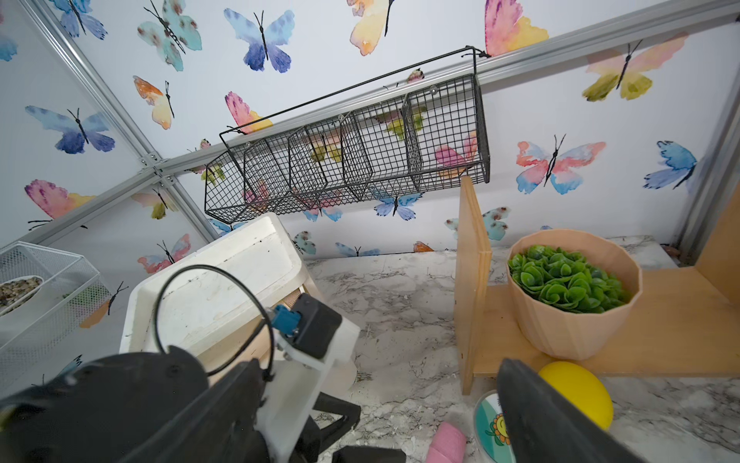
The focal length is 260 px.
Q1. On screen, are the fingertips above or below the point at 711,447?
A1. above

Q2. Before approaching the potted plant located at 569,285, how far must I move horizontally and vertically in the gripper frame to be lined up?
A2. 22.7 centimetres to the right, 10.0 centimetres down

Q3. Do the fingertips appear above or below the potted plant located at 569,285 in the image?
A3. below

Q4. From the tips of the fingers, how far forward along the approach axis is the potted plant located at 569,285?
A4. 18.1 centimetres

